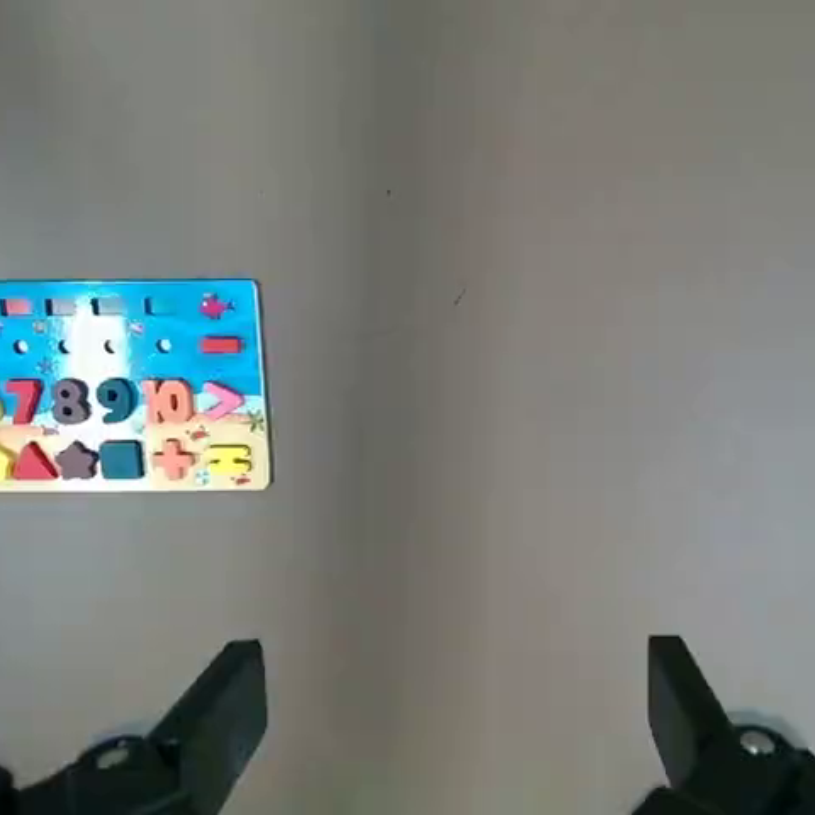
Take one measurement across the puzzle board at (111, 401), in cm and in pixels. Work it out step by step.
True size ≈ 17.8 cm
Edge pixels: (111, 282), (111, 489)
Apparent size = 489 − 282 = 207 px
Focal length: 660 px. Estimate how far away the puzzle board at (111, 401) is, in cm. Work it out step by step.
Depth = focal length × true size ÷ apparent size = 660 × 17.8 ÷ 207 = 56.8 cm
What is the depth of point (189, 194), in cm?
52.8
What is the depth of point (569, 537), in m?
0.57
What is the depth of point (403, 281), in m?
0.54
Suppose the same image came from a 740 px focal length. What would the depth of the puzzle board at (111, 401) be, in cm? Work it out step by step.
Depth = focal length × true size ÷ apparent size = 740 × 17.8 ÷ 207 = 63.6 cm
